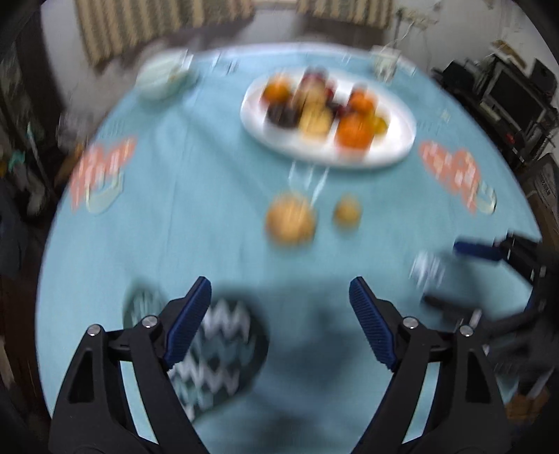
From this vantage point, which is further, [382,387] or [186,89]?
[186,89]

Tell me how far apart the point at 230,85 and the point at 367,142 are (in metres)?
0.299

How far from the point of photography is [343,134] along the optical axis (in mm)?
223

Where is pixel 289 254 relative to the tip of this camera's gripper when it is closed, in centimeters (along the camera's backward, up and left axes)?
(-6.3, 0.5, -0.9)

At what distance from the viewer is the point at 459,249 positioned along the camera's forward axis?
15.1 cm

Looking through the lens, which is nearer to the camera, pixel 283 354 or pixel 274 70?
pixel 283 354

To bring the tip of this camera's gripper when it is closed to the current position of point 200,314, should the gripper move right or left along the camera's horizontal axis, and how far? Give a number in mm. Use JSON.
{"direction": "left", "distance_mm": 40}

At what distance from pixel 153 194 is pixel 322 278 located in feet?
0.689

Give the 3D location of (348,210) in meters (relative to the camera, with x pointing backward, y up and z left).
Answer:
(-0.196, 0.010, -0.065)

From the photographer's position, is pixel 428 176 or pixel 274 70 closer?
pixel 428 176

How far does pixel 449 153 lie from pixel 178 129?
1.498 ft

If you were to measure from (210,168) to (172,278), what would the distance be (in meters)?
0.135

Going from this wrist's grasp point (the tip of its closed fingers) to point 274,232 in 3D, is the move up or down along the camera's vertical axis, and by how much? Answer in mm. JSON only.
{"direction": "up", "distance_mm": 26}

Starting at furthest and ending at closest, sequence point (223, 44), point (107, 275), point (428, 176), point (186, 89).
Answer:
point (223, 44) > point (186, 89) > point (428, 176) > point (107, 275)

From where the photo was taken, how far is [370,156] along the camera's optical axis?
0.245 meters

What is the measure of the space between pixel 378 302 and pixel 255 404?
13.2cm

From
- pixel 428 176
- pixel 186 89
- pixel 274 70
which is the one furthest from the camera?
pixel 274 70

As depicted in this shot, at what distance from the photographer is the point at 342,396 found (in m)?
0.127

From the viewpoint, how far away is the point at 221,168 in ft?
0.794

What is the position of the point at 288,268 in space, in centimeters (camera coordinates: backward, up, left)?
(-18.6, -4.1, -0.8)

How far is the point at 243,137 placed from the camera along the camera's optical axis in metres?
0.272

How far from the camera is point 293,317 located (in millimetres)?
165

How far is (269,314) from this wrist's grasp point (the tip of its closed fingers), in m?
0.055

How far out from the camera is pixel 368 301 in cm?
9.2

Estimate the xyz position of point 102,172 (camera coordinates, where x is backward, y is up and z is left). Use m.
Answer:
(-0.243, 0.077, 0.274)

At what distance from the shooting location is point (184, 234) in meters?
0.201

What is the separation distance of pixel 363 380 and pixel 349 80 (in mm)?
443
